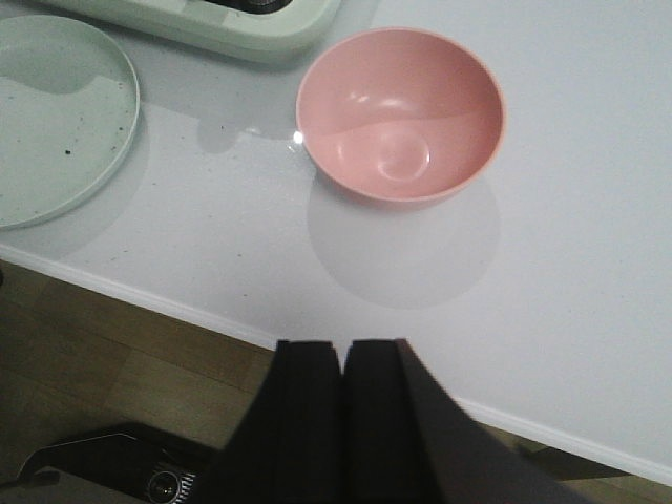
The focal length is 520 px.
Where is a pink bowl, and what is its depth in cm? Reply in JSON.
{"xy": [400, 110], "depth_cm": 38.0}
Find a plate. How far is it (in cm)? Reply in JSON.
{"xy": [68, 81], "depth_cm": 40.5}
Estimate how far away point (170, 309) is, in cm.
34.4
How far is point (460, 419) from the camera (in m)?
0.079
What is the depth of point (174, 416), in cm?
106.8
